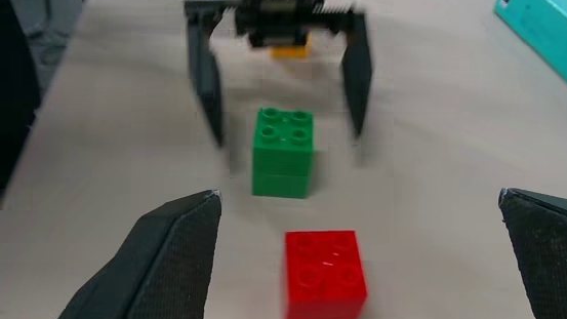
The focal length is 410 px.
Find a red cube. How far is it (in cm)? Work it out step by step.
Pixel: (324, 276)
Edges: (285, 284), (365, 284)
Span in the image = 365 - 285 = 80 px
Physical span ~ 3.2 cm
Depth = focal length * physical span / span in the image = 410 * 3.2 / 80 = 16.4 cm
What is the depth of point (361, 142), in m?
0.260
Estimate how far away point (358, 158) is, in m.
0.250
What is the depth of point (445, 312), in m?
0.185
